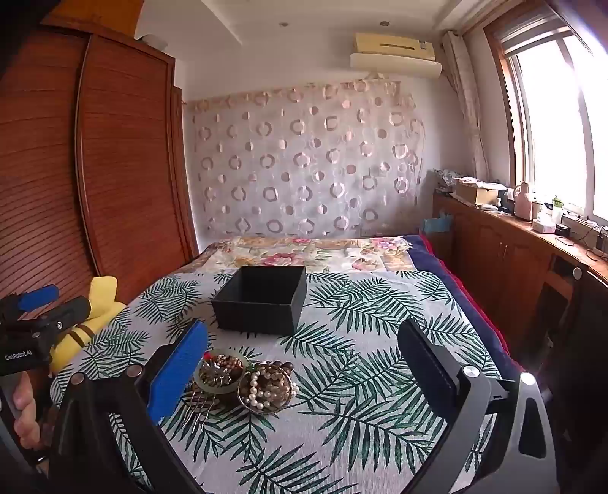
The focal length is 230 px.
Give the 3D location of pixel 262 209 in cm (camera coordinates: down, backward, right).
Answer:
(-45.2, -223.2, -39.5)

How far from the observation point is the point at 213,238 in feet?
7.822

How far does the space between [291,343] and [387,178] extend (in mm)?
2027

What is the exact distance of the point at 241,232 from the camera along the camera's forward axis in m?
2.337

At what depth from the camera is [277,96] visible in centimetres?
180.7

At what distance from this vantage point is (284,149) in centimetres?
199.5

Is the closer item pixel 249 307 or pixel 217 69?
pixel 249 307

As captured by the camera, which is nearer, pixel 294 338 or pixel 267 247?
pixel 294 338

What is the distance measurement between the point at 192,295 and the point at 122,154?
916 millimetres

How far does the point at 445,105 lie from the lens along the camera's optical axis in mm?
1620

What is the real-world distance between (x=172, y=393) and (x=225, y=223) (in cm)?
240.1

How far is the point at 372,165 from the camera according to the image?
1.959 metres

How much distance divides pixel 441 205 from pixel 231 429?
220.6 cm

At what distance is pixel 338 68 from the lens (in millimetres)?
1644

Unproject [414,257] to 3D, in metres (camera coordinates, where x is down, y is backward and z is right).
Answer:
(0.004, -1.203, 0.622)

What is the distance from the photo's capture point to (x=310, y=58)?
1626 millimetres

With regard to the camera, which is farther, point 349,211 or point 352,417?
point 349,211
